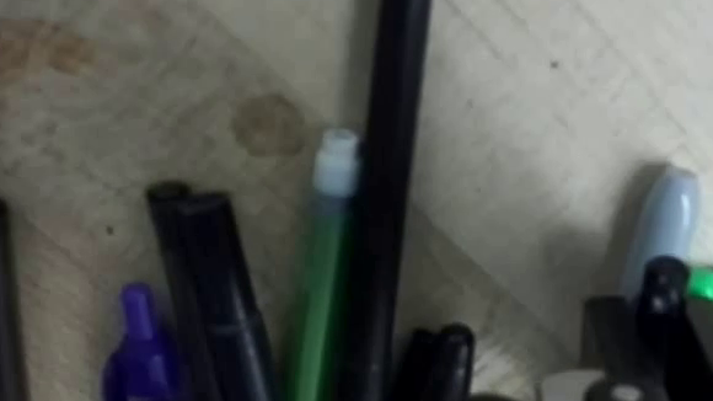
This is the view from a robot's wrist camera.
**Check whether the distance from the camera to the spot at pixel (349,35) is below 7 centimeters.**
No.

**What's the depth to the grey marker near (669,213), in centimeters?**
Around 15.8 centimeters.

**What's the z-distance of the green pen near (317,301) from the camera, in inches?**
Around 6.7 inches.

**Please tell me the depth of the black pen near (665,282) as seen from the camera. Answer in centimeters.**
Around 15.2 centimeters.

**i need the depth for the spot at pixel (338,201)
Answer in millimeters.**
Around 161 millimeters.

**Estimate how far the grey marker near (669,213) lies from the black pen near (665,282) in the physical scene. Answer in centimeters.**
Around 1.4 centimeters.

